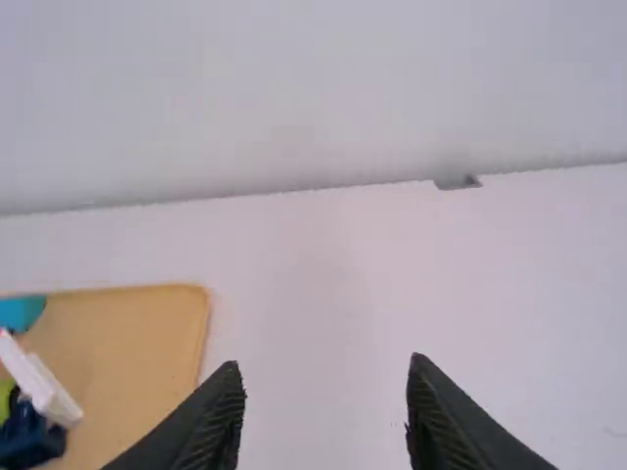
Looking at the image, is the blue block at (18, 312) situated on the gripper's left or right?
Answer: Left.
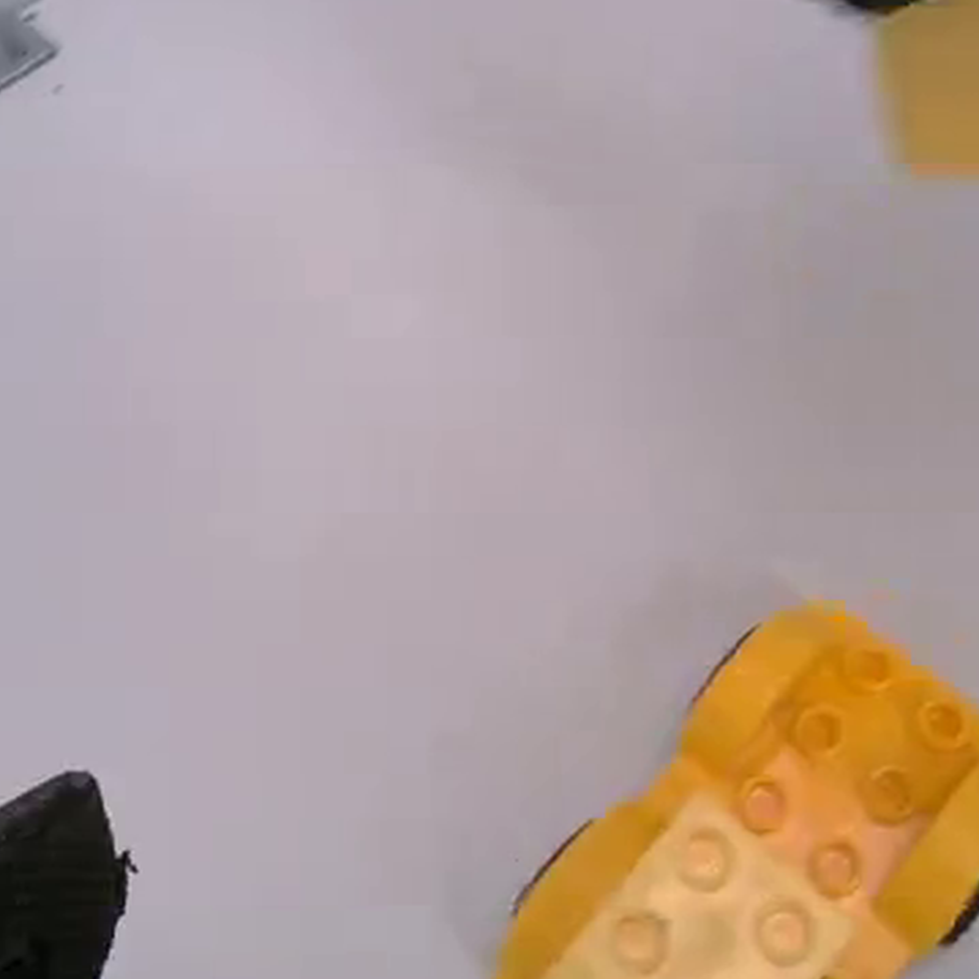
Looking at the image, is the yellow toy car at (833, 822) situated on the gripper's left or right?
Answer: Right.
